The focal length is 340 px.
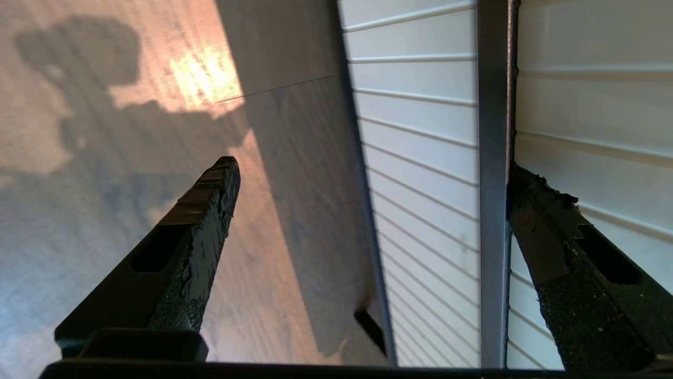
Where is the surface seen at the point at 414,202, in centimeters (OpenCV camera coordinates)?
(4.9, 0.7, 21.7)

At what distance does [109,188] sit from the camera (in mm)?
309

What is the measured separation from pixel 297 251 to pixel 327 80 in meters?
0.203

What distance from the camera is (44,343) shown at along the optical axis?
328mm

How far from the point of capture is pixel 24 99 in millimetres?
266

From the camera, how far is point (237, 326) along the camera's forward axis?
1.354 feet

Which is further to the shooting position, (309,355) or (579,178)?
(309,355)

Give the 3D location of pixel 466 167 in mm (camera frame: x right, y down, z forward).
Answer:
(64, -12, 167)

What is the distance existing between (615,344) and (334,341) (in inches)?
18.42

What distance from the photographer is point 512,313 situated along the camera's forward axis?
0.169 metres

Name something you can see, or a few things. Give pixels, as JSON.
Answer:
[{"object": "bar", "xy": [491, 184]}]

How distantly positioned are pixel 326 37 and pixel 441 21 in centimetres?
21.5

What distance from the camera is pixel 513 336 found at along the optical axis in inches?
6.78

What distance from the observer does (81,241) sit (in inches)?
12.34

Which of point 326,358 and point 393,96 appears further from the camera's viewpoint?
point 326,358

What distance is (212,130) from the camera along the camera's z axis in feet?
1.087

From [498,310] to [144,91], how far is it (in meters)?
0.320
